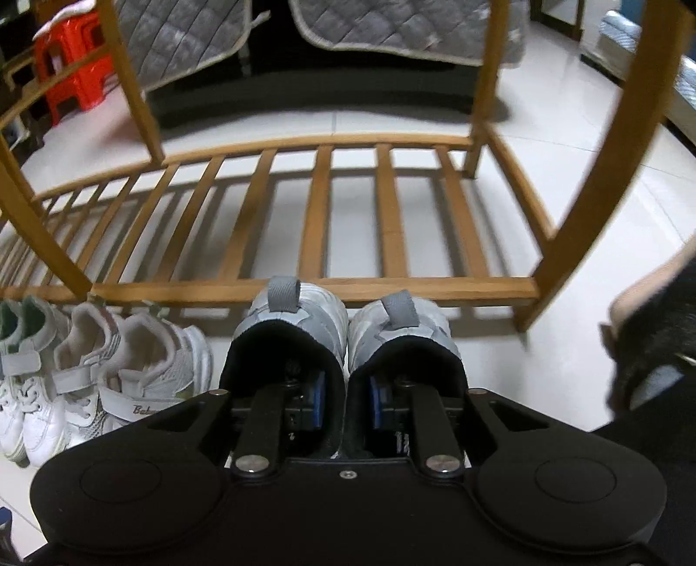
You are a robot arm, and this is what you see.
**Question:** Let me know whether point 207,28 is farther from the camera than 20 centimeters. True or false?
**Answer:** True

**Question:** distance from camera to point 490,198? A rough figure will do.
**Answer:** 36 centimeters

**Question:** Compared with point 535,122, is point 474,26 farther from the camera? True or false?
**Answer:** False

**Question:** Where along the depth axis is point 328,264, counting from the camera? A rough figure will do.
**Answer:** 31 centimeters

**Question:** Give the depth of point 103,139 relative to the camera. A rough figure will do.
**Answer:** 59 centimeters

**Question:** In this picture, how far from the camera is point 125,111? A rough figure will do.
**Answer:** 70 centimeters

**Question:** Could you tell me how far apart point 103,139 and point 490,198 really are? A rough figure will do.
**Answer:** 87 centimeters

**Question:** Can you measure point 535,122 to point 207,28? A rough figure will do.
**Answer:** 61 centimeters

